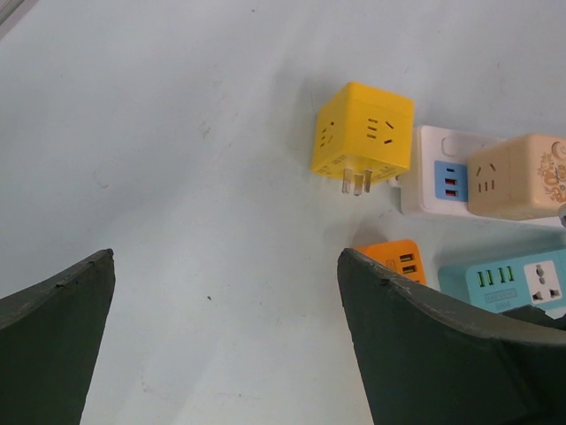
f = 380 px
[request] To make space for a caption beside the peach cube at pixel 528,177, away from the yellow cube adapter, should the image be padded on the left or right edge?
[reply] Right.
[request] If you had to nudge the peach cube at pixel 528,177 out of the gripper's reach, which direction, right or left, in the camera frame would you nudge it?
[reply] Right.
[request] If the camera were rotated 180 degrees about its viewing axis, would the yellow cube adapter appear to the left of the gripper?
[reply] Yes.
